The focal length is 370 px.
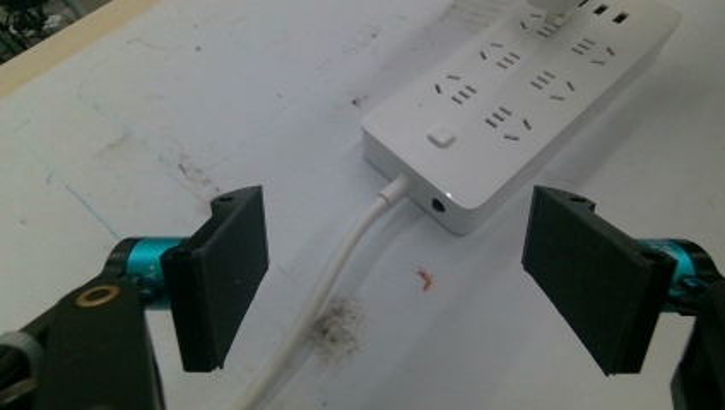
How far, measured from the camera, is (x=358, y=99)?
10.45 inches

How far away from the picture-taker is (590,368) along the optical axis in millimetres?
165

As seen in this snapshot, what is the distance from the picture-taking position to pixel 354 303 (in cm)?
18.9

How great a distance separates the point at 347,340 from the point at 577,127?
0.590ft

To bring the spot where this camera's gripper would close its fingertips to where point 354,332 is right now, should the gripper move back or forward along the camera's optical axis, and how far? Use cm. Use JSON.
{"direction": "forward", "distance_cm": 6.8}

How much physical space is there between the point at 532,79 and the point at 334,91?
0.437 feet

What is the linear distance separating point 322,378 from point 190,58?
10.77 inches

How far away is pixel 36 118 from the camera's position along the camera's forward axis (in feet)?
0.93

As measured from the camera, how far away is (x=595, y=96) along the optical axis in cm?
21.1

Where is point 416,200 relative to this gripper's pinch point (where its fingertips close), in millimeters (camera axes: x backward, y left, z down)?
(-100, -21, -9)

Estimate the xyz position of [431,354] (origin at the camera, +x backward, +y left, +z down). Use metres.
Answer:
(-0.173, -0.033, 0.070)

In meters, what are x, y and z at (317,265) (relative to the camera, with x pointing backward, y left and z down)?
(-0.201, 0.024, 0.033)

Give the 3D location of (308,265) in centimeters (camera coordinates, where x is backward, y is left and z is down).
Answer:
(-20.1, 2.8, 3.3)

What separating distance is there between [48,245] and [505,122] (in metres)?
0.28

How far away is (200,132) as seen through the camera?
26.1cm

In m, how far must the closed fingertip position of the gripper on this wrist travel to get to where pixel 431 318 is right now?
0.09

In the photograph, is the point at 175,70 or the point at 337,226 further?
the point at 175,70

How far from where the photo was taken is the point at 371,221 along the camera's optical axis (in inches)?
7.87

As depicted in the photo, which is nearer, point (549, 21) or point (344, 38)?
point (549, 21)

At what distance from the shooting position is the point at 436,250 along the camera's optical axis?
20.1 centimetres

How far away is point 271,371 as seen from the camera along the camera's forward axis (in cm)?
17.1

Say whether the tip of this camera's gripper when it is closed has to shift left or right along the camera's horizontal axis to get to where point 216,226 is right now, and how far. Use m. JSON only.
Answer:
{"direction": "left", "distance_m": 0.042}

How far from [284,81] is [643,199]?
24.8cm

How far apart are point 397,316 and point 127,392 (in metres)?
0.15

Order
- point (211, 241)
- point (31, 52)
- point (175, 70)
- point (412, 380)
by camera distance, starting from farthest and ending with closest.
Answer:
1. point (31, 52)
2. point (175, 70)
3. point (412, 380)
4. point (211, 241)

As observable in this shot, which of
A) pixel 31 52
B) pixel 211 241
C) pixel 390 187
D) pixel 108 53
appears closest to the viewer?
pixel 211 241

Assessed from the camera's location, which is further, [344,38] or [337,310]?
[344,38]
